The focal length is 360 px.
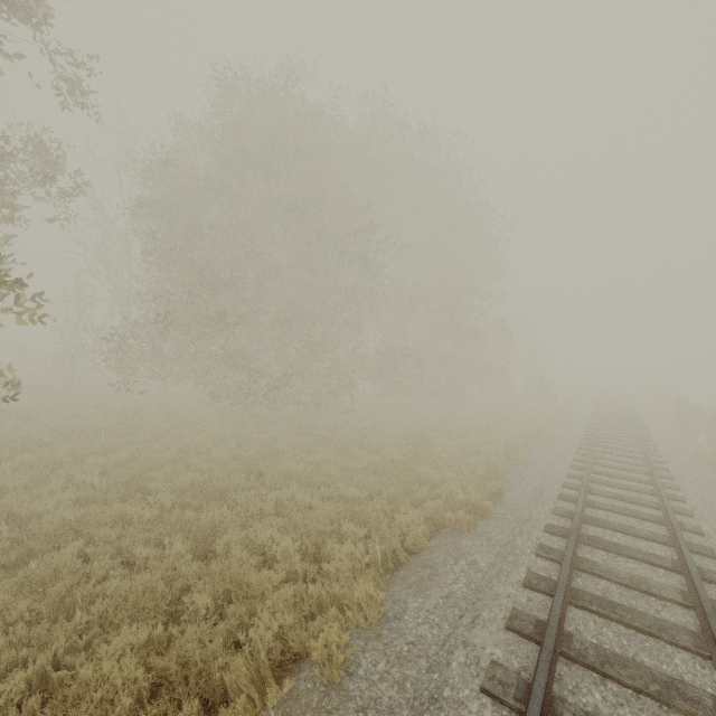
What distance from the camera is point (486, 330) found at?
2706cm

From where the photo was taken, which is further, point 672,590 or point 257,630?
point 672,590

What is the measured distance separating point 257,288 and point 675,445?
1913 centimetres

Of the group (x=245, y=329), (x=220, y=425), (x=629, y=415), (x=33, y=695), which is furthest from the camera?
(x=629, y=415)

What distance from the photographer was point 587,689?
3.54 meters

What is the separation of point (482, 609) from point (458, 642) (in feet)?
2.32

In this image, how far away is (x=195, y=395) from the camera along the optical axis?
22.3 m

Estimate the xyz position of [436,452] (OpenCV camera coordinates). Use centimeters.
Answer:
(289, 346, 1310)

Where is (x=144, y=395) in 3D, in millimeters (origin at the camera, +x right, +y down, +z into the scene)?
(-12939, 2275, 21734)

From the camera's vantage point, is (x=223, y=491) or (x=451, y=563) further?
(x=223, y=491)

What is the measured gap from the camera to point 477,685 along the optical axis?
352 cm

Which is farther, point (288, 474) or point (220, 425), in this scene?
point (220, 425)

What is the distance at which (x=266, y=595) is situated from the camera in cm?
488

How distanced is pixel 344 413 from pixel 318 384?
2039mm

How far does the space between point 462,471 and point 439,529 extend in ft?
10.6

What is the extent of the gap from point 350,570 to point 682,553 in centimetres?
539

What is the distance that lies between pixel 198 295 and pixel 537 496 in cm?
1316

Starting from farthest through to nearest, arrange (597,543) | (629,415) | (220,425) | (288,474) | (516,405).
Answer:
1. (516,405)
2. (629,415)
3. (220,425)
4. (288,474)
5. (597,543)

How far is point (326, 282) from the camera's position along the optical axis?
17500 millimetres

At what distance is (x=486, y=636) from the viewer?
4.14 meters

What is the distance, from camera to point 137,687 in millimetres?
3627

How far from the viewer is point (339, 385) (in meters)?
18.5

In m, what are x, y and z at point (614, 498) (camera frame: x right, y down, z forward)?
(6.08, 3.33, 8.48)
